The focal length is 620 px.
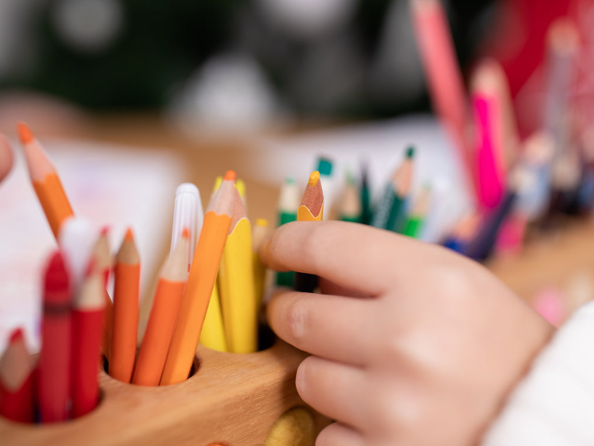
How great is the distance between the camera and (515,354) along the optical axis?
214 mm

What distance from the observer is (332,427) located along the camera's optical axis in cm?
23

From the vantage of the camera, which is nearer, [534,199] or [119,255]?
[119,255]

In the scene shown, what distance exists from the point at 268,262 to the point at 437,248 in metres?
0.07

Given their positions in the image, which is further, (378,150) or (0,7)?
(0,7)

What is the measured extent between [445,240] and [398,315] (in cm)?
16

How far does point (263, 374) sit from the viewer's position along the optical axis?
9.0 inches

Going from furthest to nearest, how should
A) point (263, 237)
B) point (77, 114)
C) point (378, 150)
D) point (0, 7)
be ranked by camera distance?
point (0, 7), point (77, 114), point (378, 150), point (263, 237)

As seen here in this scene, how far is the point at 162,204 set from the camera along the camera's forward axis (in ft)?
1.92

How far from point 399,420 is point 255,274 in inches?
3.5

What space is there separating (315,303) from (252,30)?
115cm

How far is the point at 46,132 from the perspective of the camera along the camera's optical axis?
887mm

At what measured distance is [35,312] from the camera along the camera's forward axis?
39 centimetres

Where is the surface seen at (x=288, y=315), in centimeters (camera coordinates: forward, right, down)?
(24, 0, 4)

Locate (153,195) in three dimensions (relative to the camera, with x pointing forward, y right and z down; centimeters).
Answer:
(62, -14, -3)

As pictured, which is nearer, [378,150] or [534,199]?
[534,199]

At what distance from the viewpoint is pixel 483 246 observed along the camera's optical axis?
14.7 inches

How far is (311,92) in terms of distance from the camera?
1426 mm

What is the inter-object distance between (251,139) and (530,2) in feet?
1.62

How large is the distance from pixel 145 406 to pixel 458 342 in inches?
4.2

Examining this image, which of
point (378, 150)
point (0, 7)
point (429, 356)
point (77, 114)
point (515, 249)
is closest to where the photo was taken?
point (429, 356)

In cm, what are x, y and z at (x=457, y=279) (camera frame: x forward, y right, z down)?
(21, 6, 2)

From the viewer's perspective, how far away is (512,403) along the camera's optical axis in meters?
0.20
